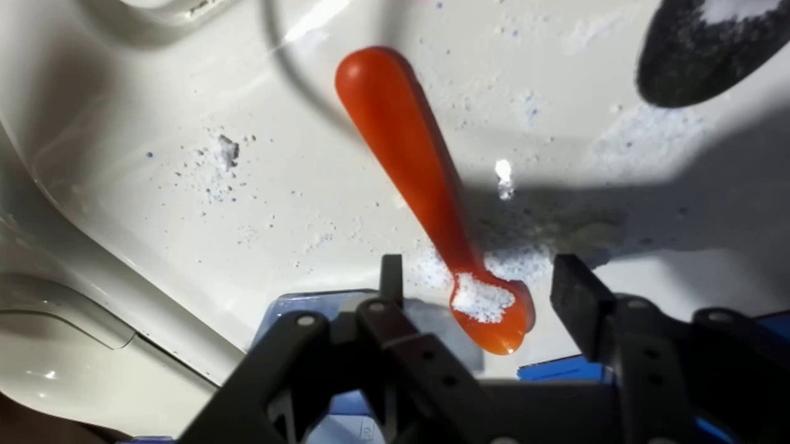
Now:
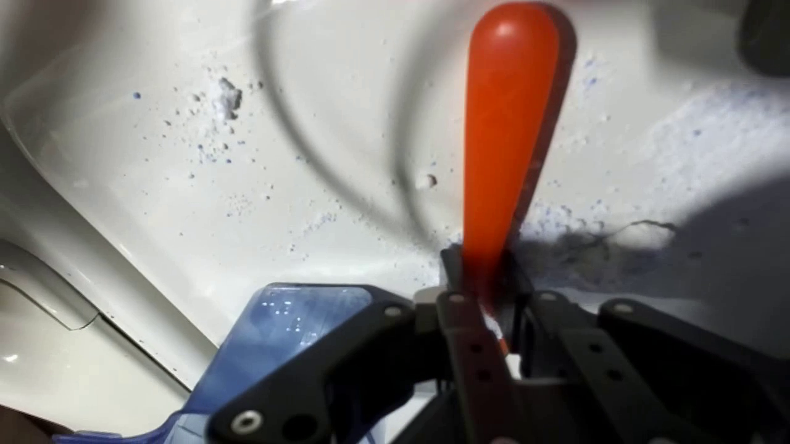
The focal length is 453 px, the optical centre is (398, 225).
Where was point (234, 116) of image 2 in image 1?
[234, 164]
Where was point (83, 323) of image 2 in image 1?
[123, 343]
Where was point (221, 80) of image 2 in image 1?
[219, 137]
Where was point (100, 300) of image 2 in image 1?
[135, 321]
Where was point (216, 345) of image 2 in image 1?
[242, 351]
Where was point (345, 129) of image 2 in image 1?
[331, 166]
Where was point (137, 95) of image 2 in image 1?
[149, 154]
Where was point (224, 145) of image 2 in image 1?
[229, 188]
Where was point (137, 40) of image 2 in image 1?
[144, 111]
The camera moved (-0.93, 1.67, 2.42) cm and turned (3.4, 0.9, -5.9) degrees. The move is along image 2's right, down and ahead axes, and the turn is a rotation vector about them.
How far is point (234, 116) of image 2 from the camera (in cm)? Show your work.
Match in image 1: (234, 164)
Lens distortion: small
With the camera's turn undone = (234, 164) rotated by (-3.4, -0.9, 5.9) degrees = (233, 174)
Shift in y = 174 − 116 = 58 px
Pixels from centre = 174 − 225 = -51 px
Depth = (focal length × move down − pixels from centre × move ahead) ÷ shift = (453 × 1.67 − (-51) × 2.42) ÷ 58 = (756.51 − (-123.42)) ÷ 58 = 879.93 ÷ 58 = 15.2 cm
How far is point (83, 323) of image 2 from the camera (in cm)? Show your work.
Match in image 1: (123, 343)
Lens distortion: small
With the camera's turn undone = (123, 343) rotated by (-3.4, -0.9, 5.9) degrees = (96, 343)
Shift in y = 343 − 323 = 20 px
Pixels from centre = 343 − 225 = 118 px
Depth = (focal length × move down − pixels from centre × move ahead) ÷ shift = (453 × 1.67 − 118 × 2.42) ÷ 20 = (756.51 − 285.56) ÷ 20 = 470.95 ÷ 20 = 23.5 cm
